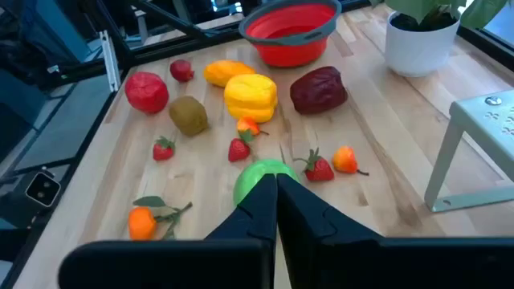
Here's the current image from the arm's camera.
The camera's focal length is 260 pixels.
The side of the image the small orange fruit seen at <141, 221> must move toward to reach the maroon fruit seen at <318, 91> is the right.
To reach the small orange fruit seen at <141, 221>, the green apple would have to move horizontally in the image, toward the left.
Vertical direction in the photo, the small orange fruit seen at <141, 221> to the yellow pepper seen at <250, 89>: up.
